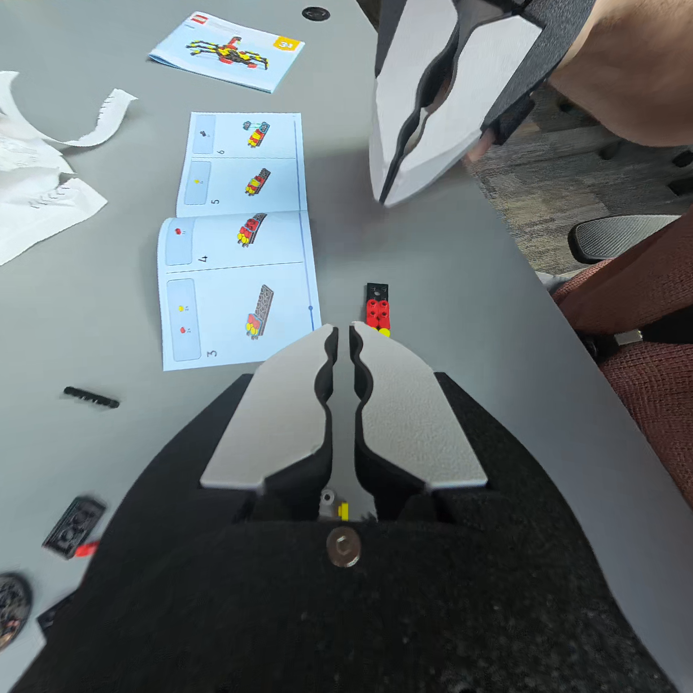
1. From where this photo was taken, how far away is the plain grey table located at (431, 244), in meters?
0.241 meters
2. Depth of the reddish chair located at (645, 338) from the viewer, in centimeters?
19.5 centimeters
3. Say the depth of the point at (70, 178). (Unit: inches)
9.4 inches
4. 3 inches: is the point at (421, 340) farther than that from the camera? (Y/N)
Y
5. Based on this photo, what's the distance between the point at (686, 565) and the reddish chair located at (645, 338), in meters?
0.133 meters
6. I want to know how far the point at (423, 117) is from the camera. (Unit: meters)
0.299 meters
